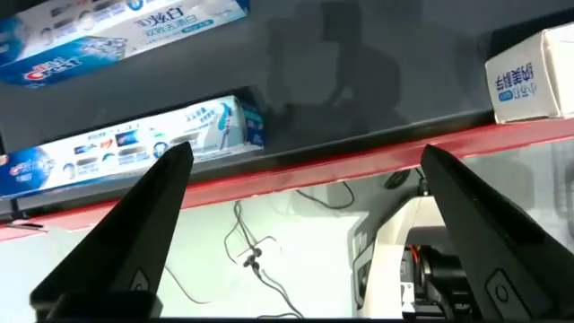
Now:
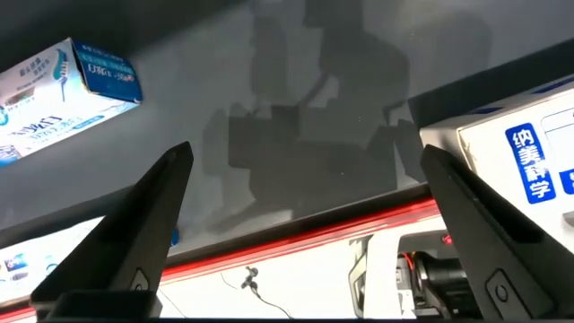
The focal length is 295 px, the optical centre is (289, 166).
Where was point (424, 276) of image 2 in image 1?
[428, 271]
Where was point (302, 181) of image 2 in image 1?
[394, 96]
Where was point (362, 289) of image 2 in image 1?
[364, 280]
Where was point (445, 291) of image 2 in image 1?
[447, 287]
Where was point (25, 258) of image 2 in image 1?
[136, 135]
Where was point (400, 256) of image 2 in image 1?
[406, 248]
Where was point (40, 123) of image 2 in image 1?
[165, 14]
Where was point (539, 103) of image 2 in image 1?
out of view
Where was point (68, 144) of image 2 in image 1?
[170, 48]
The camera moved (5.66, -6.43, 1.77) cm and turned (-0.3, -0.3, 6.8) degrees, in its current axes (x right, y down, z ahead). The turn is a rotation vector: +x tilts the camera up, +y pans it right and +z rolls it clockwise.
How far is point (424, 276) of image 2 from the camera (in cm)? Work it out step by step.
Same point in image 1: (428, 271)
Lens distortion: small
Corrected for the turn = (428, 271) rotated by (0.3, 0.3, -6.8) degrees = (441, 252)
Shift in y = 252 - 276 = -24 px
Pixels from centre = 252 - 166 = 86 px
Depth = (focal length * move down - pixels from centre * move ahead) / shift = (295 * (-6.43) - 86 * 1.77) / (-24) = (-1896.85 - 152.22) / (-24) = -2049.07 / (-24) = 85.4 cm
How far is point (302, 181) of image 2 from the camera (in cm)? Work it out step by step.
Same point in image 1: (394, 96)
Lens distortion: small
Corrected for the turn = (394, 96) rotated by (0.3, 0.3, -6.8) degrees = (387, 82)
Shift in y = 82 - 181 = -99 px
Pixels from centre = 82 - 166 = -84 px
Depth = (focal length * move down - pixels from centre * move ahead) / shift = (295 * (-6.43) - (-84) * 1.77) / (-99) = (-1896.85 - (-148.68)) / (-99) = -1748.17 / (-99) = 17.7 cm
